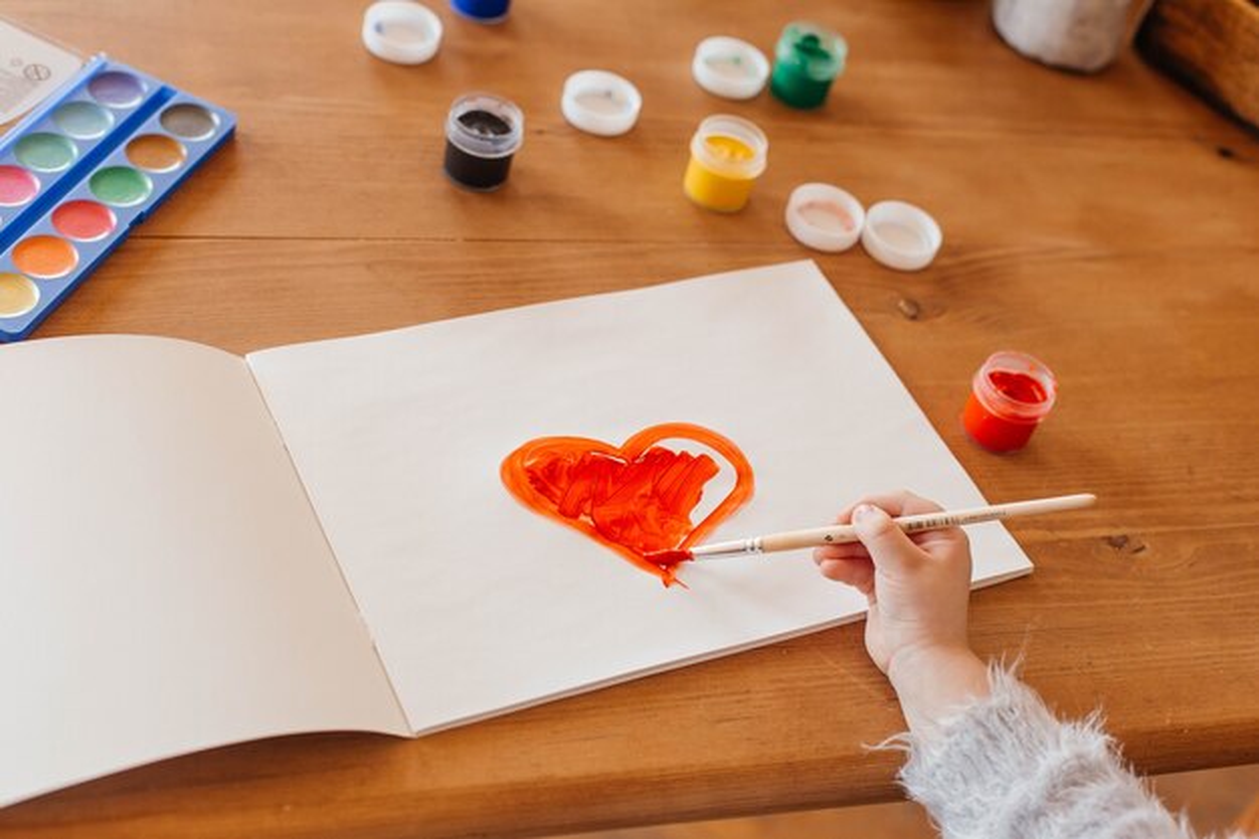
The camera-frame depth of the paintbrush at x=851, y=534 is eighty-eight centimetres.
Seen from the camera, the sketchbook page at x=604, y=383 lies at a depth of ninety-four centimetres.
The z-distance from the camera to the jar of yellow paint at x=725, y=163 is one hundred three centimetres.
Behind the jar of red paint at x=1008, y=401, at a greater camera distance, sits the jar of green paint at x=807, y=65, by sixteen centimetres.
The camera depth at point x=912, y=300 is one hundred three centimetres.
